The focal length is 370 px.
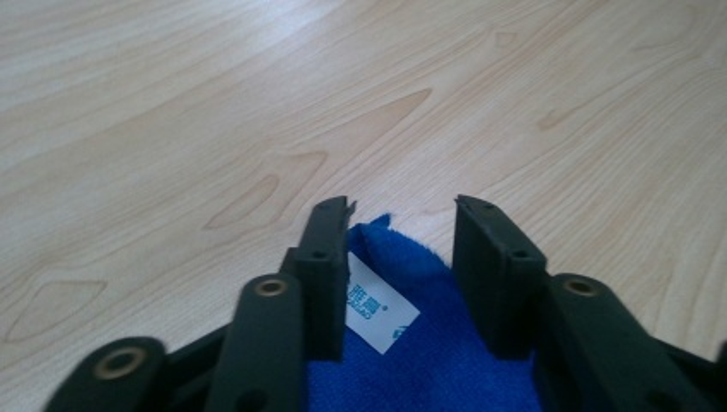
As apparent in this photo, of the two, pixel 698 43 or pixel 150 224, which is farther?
pixel 698 43

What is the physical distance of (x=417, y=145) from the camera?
7.20 inches

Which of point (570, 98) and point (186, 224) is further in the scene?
point (570, 98)

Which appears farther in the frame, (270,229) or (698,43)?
(698,43)

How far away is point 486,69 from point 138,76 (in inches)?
7.23

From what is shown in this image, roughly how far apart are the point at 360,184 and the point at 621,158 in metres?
0.15

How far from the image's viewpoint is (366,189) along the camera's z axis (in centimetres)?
16.7

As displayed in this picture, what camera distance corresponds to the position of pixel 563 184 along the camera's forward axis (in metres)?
0.19

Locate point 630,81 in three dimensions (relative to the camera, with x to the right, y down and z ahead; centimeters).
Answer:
(16.9, -7.9, 23.5)

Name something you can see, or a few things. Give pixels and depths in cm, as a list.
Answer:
- blue cloth (429, 361): 13.4 cm
- white label (378, 311): 13.7 cm

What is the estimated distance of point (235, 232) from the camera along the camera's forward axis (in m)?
0.15

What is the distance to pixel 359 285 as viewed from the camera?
0.14m

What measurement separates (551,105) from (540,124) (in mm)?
18

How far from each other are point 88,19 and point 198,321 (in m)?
0.16

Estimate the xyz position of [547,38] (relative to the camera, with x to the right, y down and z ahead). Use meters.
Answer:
(0.119, -0.109, 0.240)

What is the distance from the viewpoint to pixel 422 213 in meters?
0.17

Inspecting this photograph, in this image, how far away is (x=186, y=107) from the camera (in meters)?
0.17

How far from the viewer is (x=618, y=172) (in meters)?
0.20
